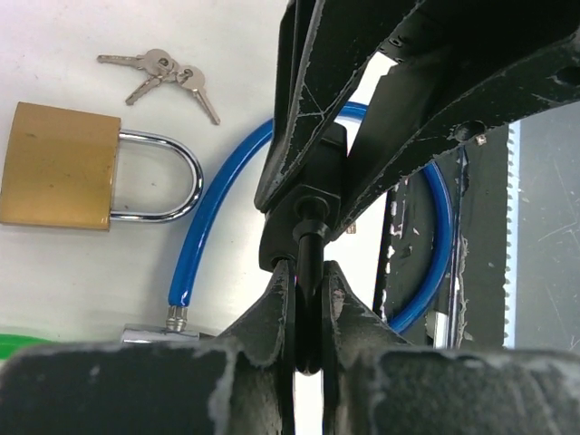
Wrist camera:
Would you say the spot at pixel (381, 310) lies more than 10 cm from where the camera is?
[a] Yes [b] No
[a]
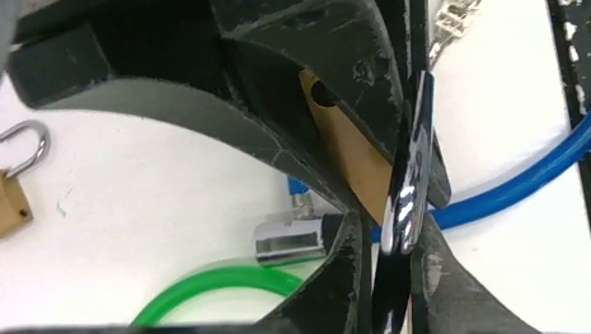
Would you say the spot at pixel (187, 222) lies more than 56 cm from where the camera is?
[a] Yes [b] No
[b]
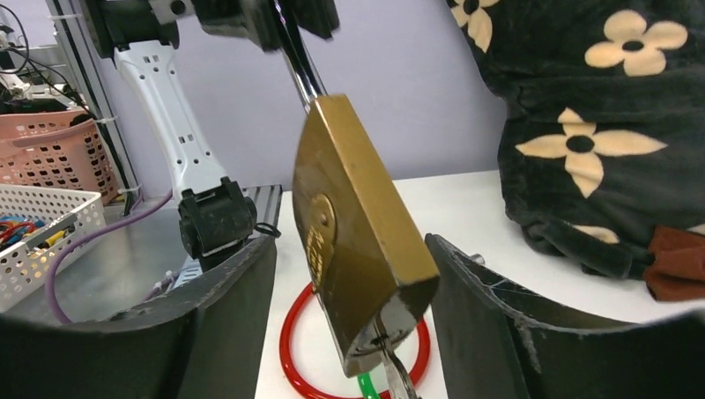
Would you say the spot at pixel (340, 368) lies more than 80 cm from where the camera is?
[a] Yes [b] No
[b]
